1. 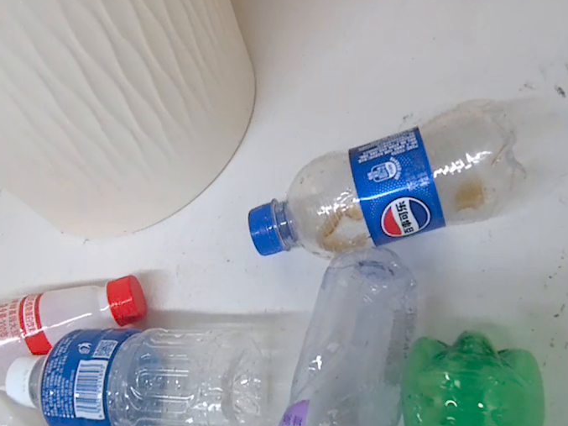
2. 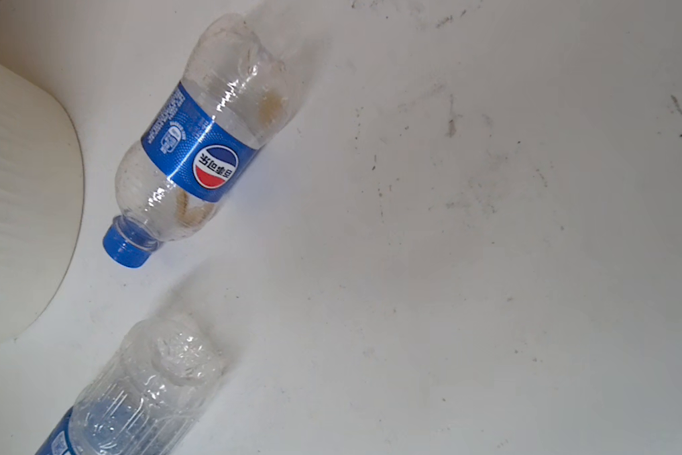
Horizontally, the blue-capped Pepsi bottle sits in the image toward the left.
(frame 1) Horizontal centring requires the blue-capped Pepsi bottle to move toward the left.
